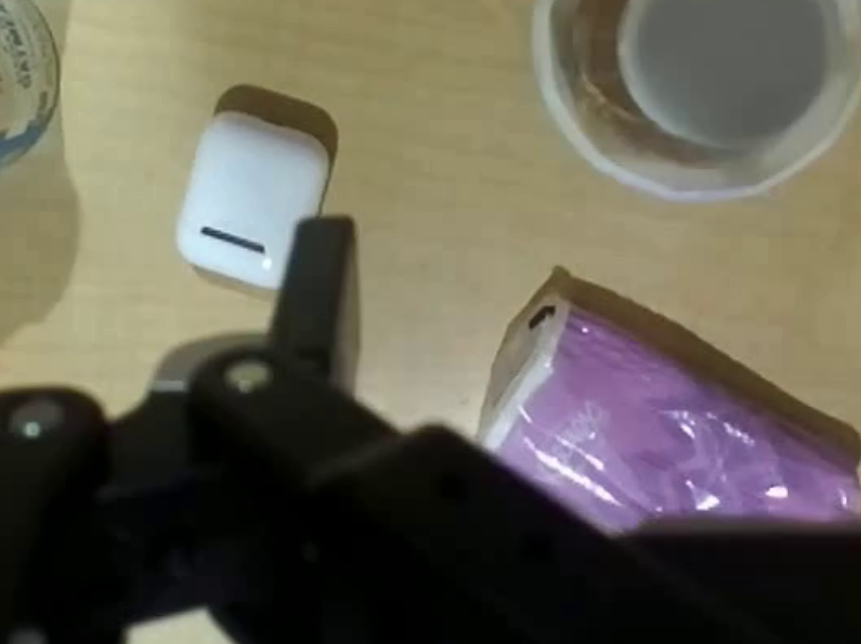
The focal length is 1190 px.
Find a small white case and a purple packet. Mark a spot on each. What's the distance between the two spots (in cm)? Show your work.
Small white case: at (256, 181), depth ≈ 38.5 cm
Purple packet: at (640, 425), depth ≈ 37.7 cm
Gap across the image ≈ 14.5 cm
Depth gap = 38.5 − 37.7 = 0.8 cm
Straight-line distance = √(gap across the image² + depth gap²) = √(14.5² + 0.8²) = 14.5 cm
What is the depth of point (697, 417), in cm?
37.6
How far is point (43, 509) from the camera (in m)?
0.096
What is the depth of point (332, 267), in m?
0.141
